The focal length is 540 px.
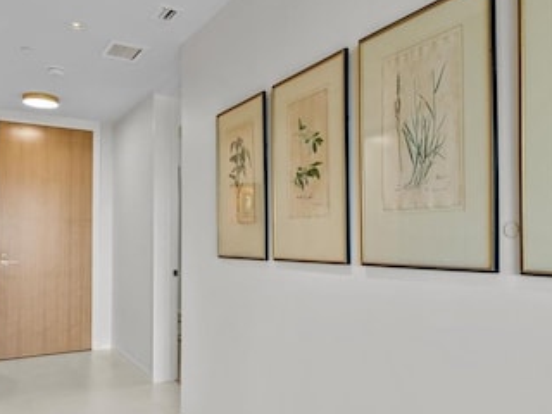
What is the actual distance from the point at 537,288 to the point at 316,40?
1.28 metres

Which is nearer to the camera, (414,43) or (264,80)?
(414,43)

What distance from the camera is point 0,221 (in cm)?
509

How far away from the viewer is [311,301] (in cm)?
211

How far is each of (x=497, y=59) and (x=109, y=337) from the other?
5.04 meters

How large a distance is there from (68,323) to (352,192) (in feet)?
14.2

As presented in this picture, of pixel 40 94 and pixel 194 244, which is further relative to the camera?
pixel 40 94

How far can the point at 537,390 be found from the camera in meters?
1.27

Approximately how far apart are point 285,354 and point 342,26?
4.32ft

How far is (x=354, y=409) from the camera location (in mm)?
1848

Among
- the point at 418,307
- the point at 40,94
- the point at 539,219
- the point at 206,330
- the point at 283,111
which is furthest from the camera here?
the point at 40,94

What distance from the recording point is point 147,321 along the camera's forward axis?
4556 mm

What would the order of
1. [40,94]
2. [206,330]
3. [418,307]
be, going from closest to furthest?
1. [418,307]
2. [206,330]
3. [40,94]

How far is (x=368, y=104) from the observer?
1.84 meters

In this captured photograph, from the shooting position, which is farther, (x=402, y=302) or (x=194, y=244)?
(x=194, y=244)

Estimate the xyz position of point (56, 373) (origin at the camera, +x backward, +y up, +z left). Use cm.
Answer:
(-457, -142, 187)

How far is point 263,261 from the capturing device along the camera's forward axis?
2.45 metres

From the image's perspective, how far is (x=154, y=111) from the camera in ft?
14.7

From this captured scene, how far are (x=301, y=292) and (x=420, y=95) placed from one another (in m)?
0.94

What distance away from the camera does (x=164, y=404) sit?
3.76 m

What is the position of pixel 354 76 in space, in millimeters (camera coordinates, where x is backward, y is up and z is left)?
(-1929, 455, -277)

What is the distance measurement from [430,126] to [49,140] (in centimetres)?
465

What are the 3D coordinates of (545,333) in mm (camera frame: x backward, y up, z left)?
(-1263, -302, -641)
